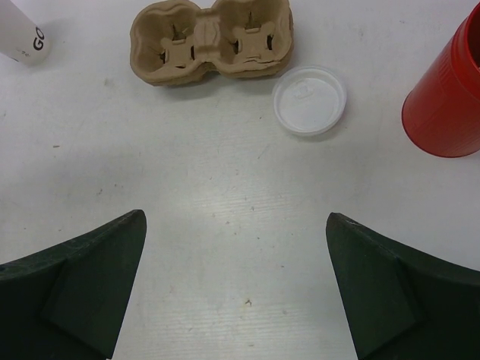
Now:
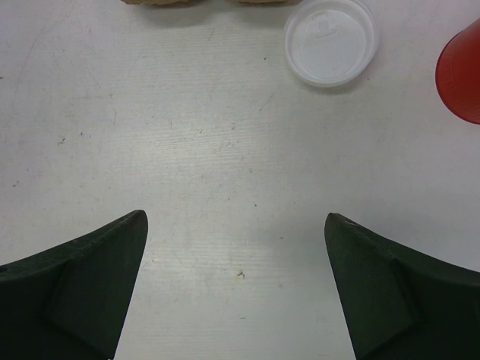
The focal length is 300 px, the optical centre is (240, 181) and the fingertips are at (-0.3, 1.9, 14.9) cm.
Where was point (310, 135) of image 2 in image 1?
[301, 175]
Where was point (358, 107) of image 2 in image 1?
[340, 150]
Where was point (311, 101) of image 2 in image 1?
[300, 148]
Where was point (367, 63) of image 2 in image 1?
[341, 114]
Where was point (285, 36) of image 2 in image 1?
[274, 100]
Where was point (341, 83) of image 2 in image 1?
[322, 131]
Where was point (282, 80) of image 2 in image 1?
[275, 133]
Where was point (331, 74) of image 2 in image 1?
[313, 125]
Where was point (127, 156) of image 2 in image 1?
[151, 201]
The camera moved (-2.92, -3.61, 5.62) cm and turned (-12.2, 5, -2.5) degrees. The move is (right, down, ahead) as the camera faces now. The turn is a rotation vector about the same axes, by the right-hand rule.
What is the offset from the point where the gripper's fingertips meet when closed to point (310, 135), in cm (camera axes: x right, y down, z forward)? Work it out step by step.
In image 1: (301, 175)
Lens distortion: small
Corrected for the turn = (301, 175) rotated by (12.2, -5, 2.5) degrees = (277, 113)
Shift in x = 277 - 310 = -33 px
Pixels from centre = 277 - 240 = 37 px
Depth = (focal length × move right - pixels from centre × move ahead) / shift = (300 × (-2.92) - 37 × 5.62) / (-33) = (-876 - 207.94) / (-33) = -1083.94 / (-33) = 32.8 cm
Right of the camera = (x - centre x) × depth / focal length = (310 - 240) × 32.8 / 300 = 7.7 cm
Down from the camera = (y - centre y) × depth / focal length = (135 - 181) × 32.8 / 300 = -5.0 cm
From the fingertips = (right, down, depth) - fingertips = (7.7, -5.0, 32.8) - (-0.3, 1.9, 14.9) = (8.0, -6.9, 17.9) cm
Between the fingers? no
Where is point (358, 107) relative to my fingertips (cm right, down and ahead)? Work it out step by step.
In image 1: (340, 150)
Lens distortion: small
Corrected for the turn = (340, 150) rotated by (12.2, -5, 2.5) degrees = (318, 89)
Shift in x = 318 - 358 = -40 px
Pixels from centre = 318 - 240 = 78 px
Depth = (focal length × move right - pixels from centre × move ahead) / shift = (300 × (-2.92) - 78 × 5.62) / (-40) = (-876 - 438.36) / (-40) = -1314.36 / (-40) = 32.9 cm
Right of the camera = (x - centre x) × depth / focal length = (358 - 240) × 32.9 / 300 = 12.9 cm
Down from the camera = (y - centre y) × depth / focal length = (107 - 181) × 32.9 / 300 = -8.1 cm
From the fingertips = (right, down, depth) - fingertips = (12.9, -8.1, 32.9) - (-0.3, 1.9, 14.9) = (13.2, -10.0, 18.0) cm
Between the fingers? no
